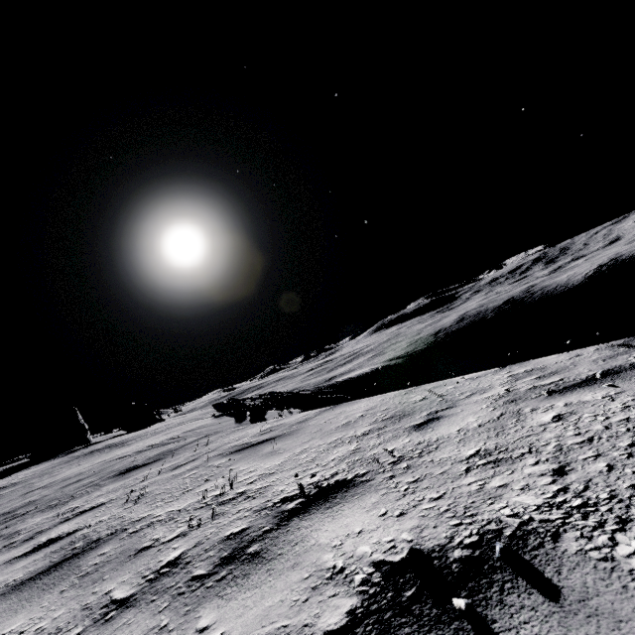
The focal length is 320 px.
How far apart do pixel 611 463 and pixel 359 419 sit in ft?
9.91

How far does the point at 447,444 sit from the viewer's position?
205 cm

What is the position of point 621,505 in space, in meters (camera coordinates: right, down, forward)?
(0.91, 0.56, 0.95)

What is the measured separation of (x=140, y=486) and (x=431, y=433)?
427cm

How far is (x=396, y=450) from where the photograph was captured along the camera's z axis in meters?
2.28

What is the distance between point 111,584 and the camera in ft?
5.70

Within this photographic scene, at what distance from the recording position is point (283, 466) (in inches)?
118

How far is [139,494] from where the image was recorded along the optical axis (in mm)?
4039

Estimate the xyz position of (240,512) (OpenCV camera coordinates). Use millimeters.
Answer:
(-503, 1275, 2076)

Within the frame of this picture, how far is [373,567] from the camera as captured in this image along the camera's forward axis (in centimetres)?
108

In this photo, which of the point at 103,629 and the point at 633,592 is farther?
the point at 103,629

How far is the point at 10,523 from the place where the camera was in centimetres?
595

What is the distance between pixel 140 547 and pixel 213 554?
34.6 inches

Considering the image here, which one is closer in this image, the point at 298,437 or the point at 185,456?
the point at 298,437

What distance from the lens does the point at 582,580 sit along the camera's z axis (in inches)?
30.1

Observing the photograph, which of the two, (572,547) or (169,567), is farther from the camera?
(169,567)

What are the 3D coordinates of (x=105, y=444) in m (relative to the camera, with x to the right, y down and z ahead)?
(-20.04, 12.06, 30.03)

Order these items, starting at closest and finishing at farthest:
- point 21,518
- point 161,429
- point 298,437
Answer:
1. point 298,437
2. point 21,518
3. point 161,429

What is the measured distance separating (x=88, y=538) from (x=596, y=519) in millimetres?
3676

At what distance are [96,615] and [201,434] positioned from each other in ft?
44.2

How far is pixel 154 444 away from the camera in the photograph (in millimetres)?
13672

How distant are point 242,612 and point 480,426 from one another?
1.79 metres

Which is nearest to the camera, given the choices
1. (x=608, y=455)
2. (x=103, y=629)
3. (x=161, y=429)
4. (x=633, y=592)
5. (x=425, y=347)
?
(x=633, y=592)
